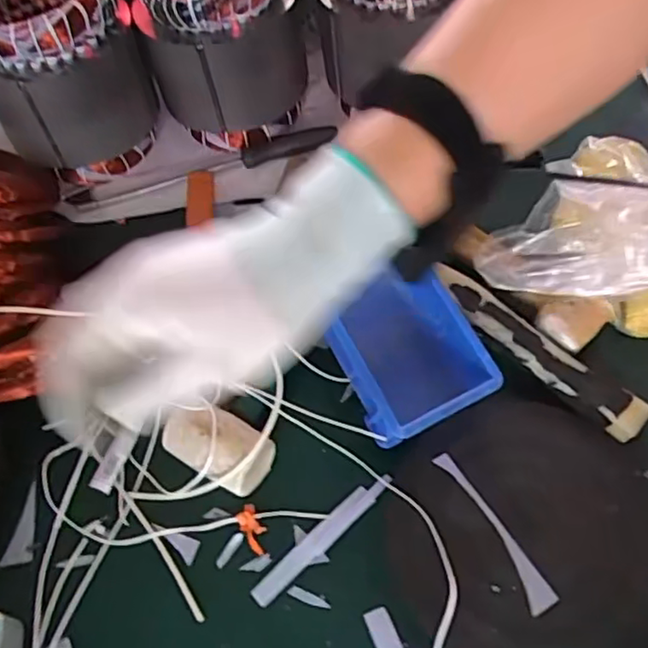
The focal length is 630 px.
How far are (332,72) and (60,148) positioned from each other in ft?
0.93

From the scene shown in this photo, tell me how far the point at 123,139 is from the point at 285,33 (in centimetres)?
20.0

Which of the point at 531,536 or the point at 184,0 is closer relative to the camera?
the point at 531,536

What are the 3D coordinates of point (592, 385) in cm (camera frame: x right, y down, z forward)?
(20.3, 4.6, 48.1)

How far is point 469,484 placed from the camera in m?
0.46

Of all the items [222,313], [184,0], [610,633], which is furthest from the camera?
[184,0]

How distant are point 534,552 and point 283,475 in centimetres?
18.9

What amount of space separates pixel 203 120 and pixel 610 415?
47.3 centimetres

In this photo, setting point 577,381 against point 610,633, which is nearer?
point 610,633

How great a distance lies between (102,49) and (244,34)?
0.454ft

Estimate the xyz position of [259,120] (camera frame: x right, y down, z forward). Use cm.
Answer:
(-6.7, -21.2, 65.9)

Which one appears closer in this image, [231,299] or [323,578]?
[231,299]

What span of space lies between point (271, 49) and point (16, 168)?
0.31 m

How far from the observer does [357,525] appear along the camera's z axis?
46.6 centimetres

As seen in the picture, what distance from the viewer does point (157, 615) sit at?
1.435 feet

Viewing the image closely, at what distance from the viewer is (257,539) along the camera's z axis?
0.47m

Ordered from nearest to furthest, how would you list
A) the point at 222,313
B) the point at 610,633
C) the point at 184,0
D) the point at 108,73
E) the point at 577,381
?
the point at 222,313
the point at 610,633
the point at 577,381
the point at 184,0
the point at 108,73

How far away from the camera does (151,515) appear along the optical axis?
478 millimetres

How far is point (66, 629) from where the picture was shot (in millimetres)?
440

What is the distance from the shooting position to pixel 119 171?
0.67m

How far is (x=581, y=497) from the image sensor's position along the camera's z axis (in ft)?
1.49

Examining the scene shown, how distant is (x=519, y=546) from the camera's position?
1.444 feet

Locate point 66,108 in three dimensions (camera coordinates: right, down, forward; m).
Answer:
(-0.242, -0.203, 0.590)
